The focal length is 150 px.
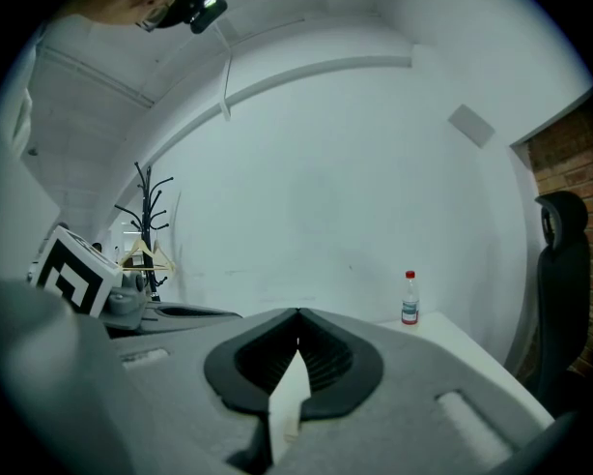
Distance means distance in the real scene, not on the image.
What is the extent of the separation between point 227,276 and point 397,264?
0.821 meters

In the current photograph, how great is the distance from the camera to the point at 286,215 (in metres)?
0.647

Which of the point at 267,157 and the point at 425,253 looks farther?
the point at 267,157

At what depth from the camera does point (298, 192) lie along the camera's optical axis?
63.2 cm

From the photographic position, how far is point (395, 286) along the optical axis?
515mm

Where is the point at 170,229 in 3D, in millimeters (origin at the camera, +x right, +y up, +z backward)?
(-959, 52, -911)

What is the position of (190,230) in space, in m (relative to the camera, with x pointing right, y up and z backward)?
(-0.689, 0.040, -0.833)

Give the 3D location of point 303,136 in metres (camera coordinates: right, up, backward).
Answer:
(0.034, 0.493, -0.626)

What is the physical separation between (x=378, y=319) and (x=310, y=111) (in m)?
1.054

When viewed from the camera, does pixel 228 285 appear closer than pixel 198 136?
Yes

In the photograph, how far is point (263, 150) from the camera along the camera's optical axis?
27.05 inches

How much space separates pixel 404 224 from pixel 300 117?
0.725 meters

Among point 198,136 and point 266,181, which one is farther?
point 198,136

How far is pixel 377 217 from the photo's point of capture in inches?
21.30

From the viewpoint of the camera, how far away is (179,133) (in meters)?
0.859

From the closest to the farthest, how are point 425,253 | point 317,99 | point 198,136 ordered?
point 425,253
point 317,99
point 198,136

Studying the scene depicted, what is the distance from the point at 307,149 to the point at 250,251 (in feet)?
1.842

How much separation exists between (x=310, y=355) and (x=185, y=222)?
109.0cm

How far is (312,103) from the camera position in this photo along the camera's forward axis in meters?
0.614

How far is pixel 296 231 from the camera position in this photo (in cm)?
63.5

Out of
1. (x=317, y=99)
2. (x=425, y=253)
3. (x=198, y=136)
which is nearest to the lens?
(x=425, y=253)

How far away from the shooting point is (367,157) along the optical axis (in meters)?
0.547

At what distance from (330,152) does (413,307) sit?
2.318 ft
